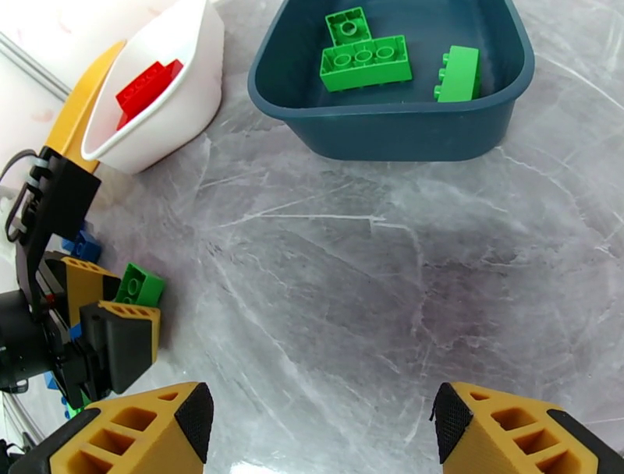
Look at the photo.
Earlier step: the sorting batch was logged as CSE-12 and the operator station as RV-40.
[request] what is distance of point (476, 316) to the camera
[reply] Around 152 mm
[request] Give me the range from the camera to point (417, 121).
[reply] Around 138 mm
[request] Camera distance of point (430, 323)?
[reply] Around 160 mm
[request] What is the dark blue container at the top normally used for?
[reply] Holding or sorting small items
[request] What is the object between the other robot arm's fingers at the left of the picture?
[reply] It is a green toy building brick.
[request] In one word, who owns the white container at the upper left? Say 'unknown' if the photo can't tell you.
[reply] Unknown
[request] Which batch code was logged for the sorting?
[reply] CSE-12
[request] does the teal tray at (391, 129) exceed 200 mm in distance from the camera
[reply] No
